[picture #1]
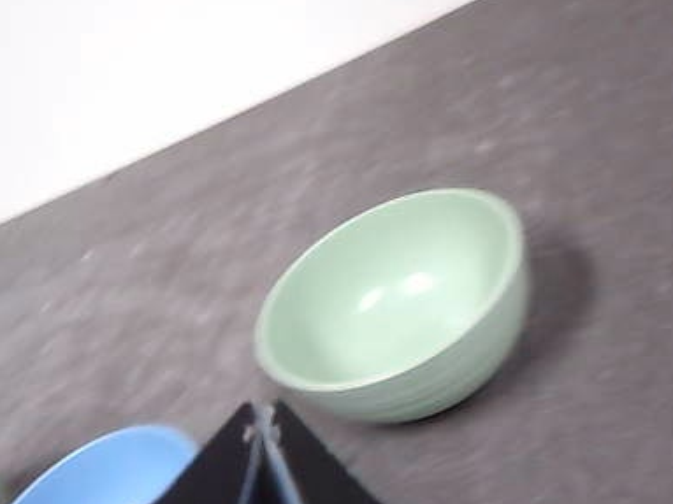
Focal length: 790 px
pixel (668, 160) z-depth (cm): 43.3
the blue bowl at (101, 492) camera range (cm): 39.4
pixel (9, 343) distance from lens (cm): 69.1
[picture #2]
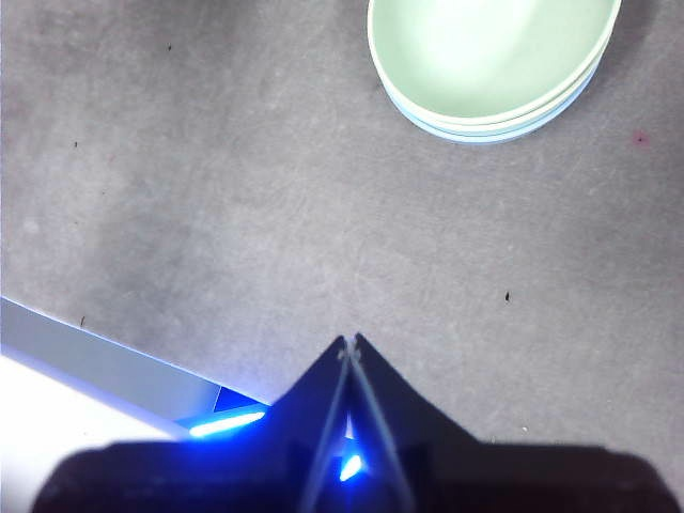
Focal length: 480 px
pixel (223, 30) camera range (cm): 40.6
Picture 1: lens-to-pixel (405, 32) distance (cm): 77.4
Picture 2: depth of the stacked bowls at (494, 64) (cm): 33.9
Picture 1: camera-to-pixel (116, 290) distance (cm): 66.0
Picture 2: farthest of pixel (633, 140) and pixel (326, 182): pixel (326, 182)
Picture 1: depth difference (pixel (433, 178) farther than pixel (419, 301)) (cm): 10.5
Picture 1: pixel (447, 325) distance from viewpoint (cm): 41.2
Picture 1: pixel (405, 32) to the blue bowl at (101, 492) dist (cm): 53.9
